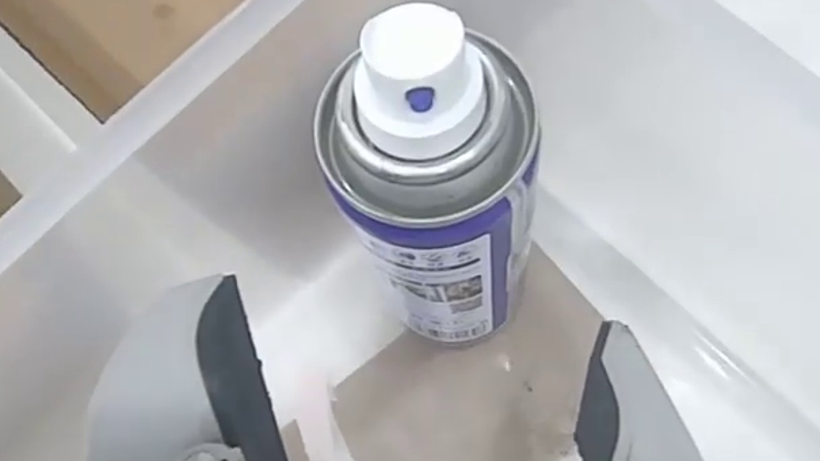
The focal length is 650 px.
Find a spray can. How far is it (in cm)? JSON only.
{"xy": [428, 125], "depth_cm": 11.1}
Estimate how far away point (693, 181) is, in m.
0.163
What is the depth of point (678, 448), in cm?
10.4
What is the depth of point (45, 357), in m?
0.153
